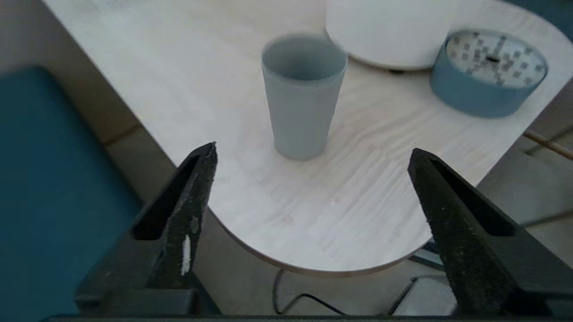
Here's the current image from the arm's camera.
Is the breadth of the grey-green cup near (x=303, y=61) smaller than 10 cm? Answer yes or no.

yes

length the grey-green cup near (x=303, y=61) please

13.5 cm

